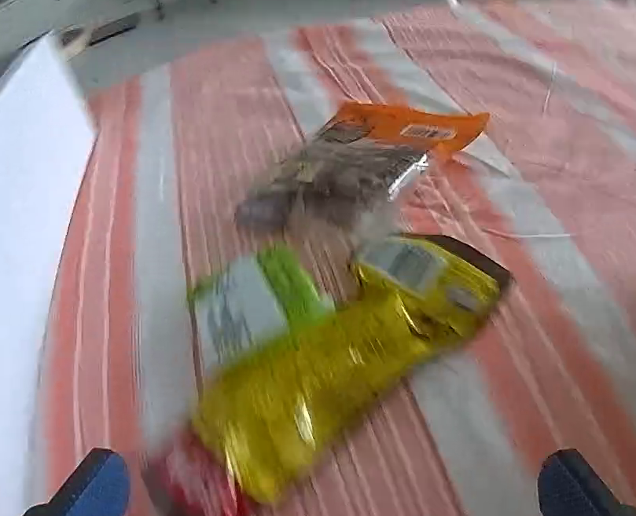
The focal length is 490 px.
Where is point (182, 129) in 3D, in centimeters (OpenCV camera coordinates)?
(-9.3, -9.0, 31.9)

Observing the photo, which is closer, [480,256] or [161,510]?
[161,510]

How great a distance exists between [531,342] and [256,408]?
0.111m

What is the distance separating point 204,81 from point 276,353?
0.274m

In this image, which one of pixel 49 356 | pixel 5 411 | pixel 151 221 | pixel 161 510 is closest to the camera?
pixel 161 510

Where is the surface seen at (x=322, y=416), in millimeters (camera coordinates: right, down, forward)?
(1, 52, 153)

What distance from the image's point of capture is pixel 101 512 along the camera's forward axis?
0.298ft

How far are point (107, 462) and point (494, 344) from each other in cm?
14.7

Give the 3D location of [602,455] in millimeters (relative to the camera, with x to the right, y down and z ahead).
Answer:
(104, 70, 144)

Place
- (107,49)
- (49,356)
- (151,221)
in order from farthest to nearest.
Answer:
(107,49)
(151,221)
(49,356)

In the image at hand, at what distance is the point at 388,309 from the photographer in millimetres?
173

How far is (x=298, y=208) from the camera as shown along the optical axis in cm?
23.2

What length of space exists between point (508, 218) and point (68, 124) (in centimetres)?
29.9

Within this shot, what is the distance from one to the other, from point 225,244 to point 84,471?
0.156m

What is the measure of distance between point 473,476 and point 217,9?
7.789ft

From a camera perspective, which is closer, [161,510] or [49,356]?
[161,510]

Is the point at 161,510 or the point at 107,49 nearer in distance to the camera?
the point at 161,510

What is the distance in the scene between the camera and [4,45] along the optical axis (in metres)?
2.117

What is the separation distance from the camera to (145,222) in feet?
0.857

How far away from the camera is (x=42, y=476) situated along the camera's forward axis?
169 millimetres

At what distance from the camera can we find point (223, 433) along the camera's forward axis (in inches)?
5.76

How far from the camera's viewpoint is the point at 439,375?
0.578ft

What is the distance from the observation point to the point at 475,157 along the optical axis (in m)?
0.260
